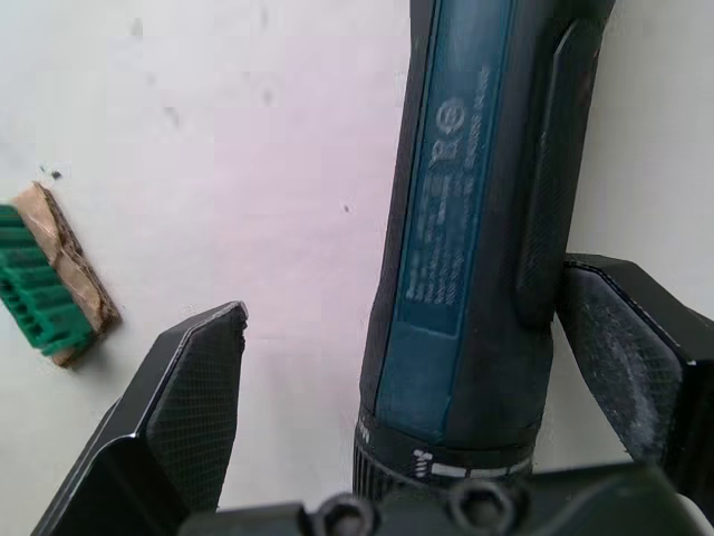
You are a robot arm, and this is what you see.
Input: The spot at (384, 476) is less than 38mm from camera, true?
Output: No.
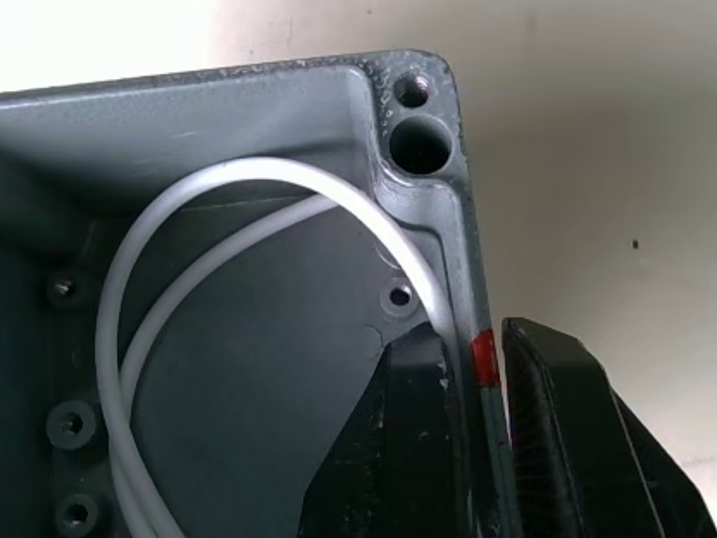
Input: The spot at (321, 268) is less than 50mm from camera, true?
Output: No.
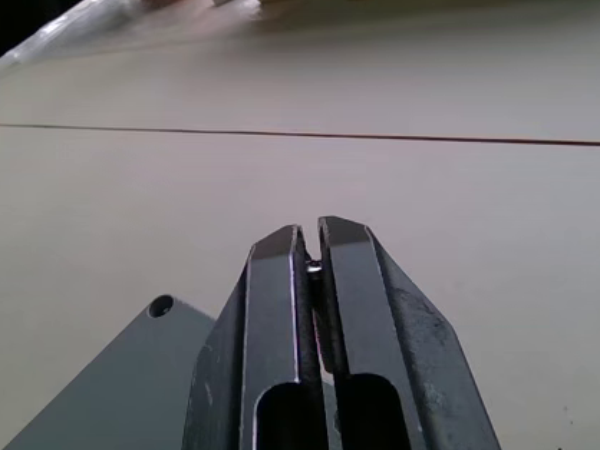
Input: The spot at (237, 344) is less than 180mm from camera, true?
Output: Yes.
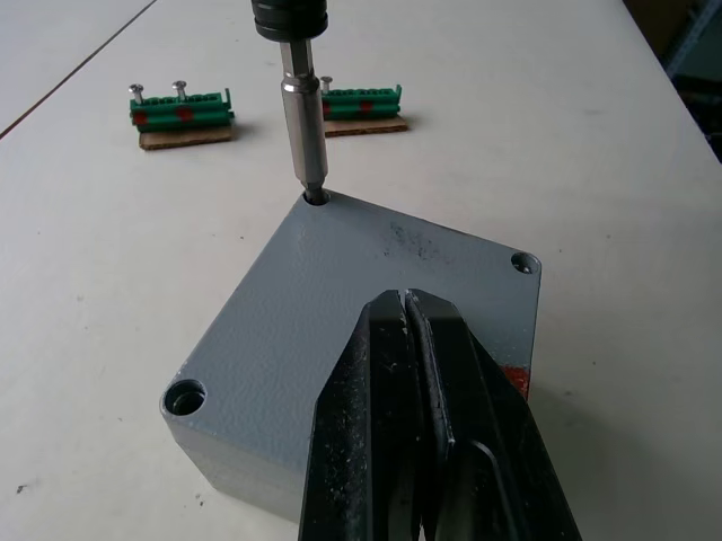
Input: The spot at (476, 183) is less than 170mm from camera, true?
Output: No.
